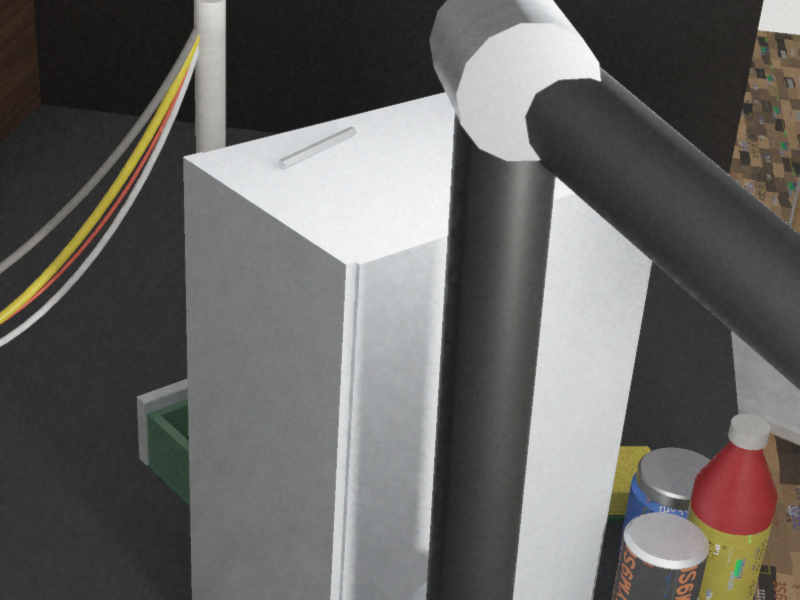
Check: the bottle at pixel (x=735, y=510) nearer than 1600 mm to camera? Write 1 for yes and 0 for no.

1

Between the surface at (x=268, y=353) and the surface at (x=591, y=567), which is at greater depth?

The surface at (x=591, y=567)

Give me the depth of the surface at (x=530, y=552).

1034 mm

